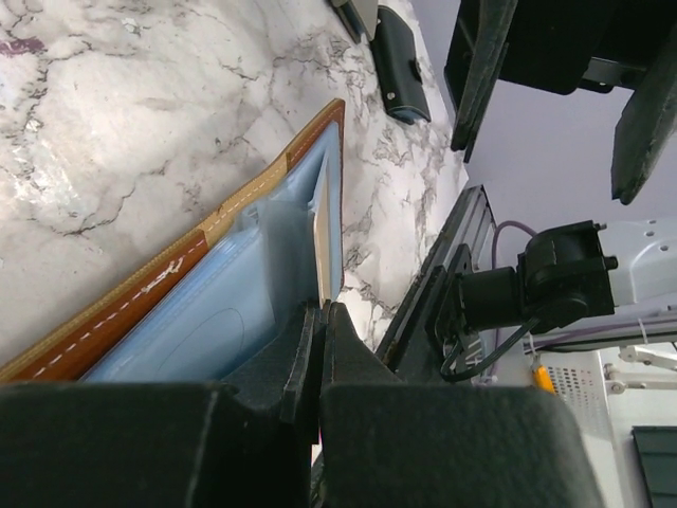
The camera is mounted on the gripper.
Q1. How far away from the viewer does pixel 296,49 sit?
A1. Around 11.1in.

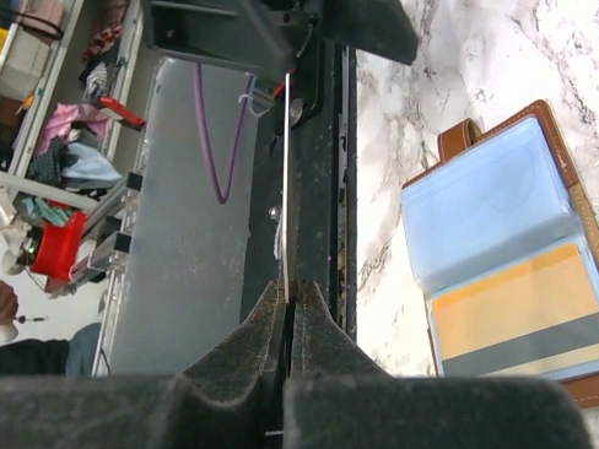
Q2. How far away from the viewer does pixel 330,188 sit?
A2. Around 16.0in.

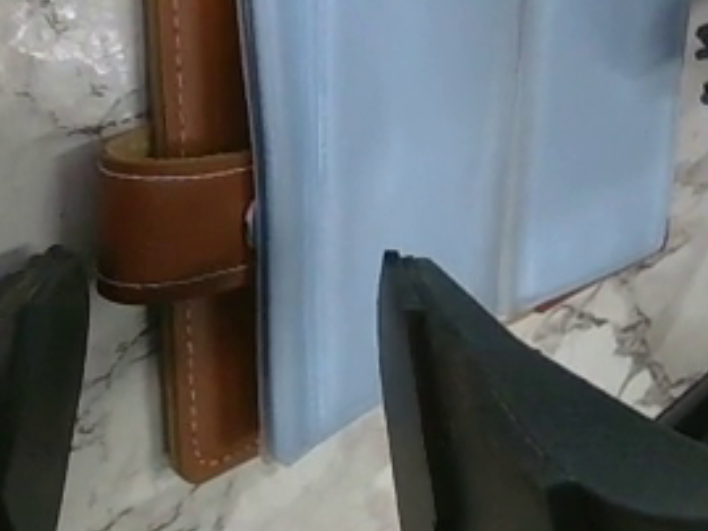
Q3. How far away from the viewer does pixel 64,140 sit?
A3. Around 5.7in.

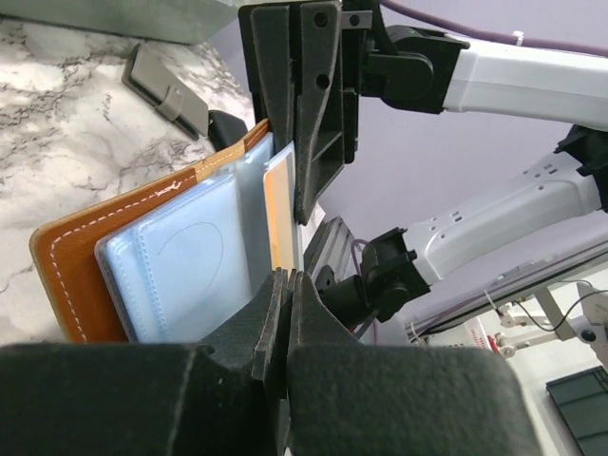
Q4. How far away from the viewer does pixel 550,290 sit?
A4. Around 30.2in.

